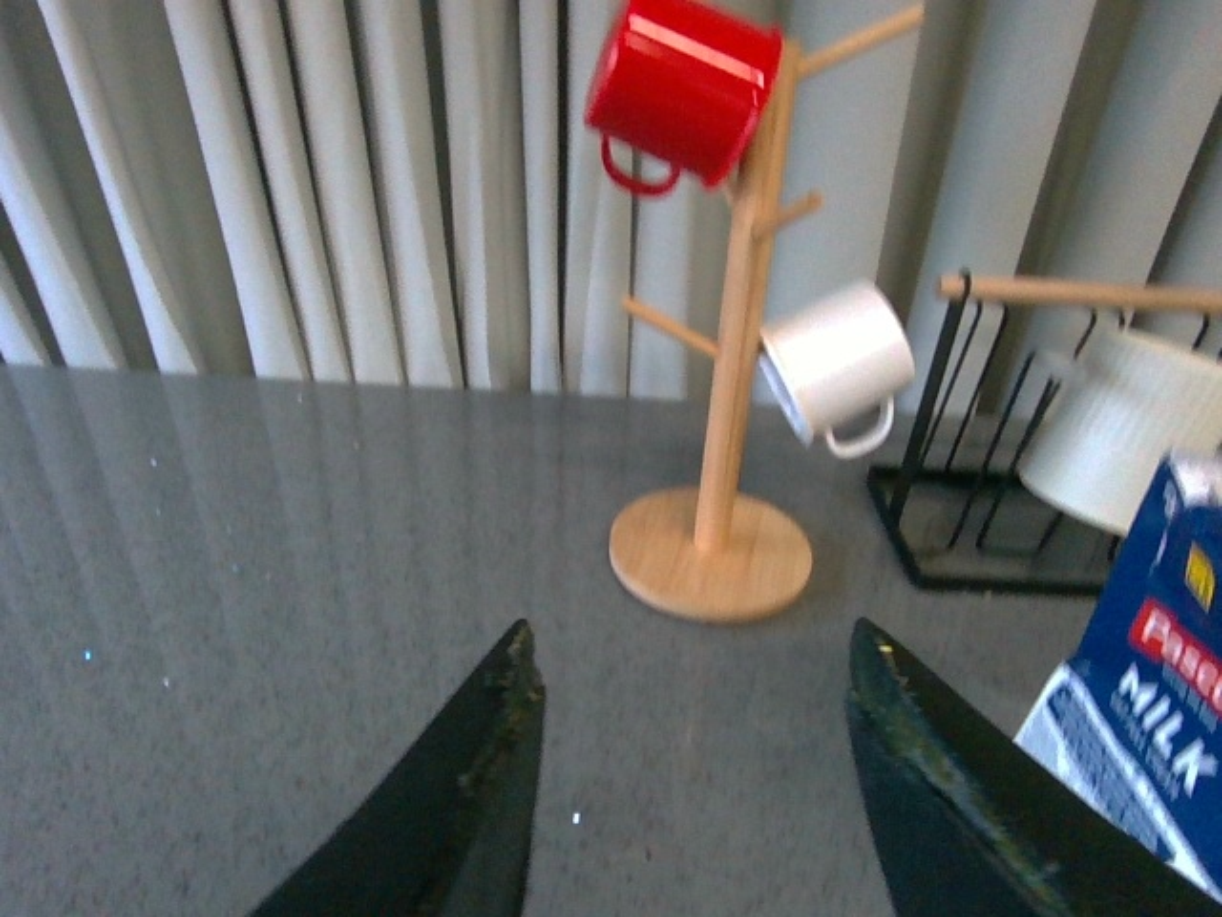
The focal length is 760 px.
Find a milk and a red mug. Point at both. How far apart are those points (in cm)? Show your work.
Milk: at (1150, 717), depth: about 21.9 cm
Red mug: at (686, 90), depth: about 31.3 cm
Gap in the image plane: about 26.0 cm
Depth gap = 31.3 - 21.9 = 9.4 cm
Distance = sqrt(gap in the image plane^2 + depth gap^2) = sqrt(26.0^2 + 9.4^2) = 27.6 cm
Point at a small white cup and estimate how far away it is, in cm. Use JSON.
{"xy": [835, 365], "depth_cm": 39.1}
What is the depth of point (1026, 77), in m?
0.523
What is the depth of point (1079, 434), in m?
0.417
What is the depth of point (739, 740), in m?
0.365
